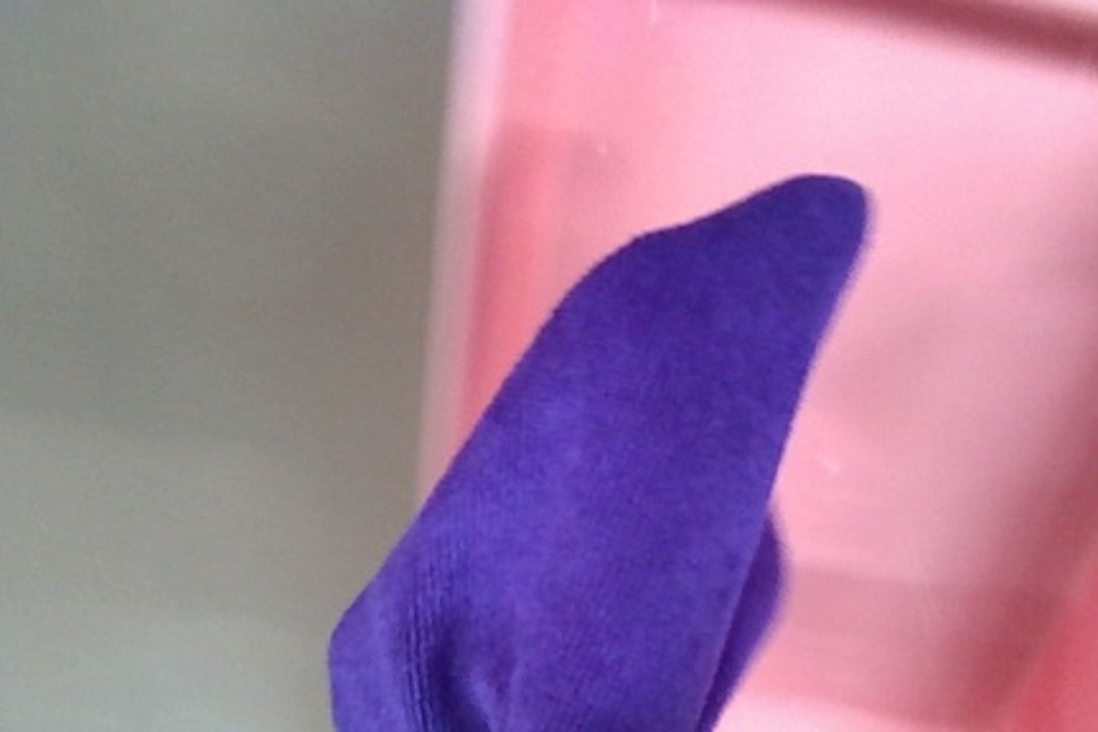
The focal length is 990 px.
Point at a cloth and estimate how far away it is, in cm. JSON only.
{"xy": [542, 657], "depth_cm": 15.0}
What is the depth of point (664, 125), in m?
0.30
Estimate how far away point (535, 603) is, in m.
0.15
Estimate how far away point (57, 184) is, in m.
0.32
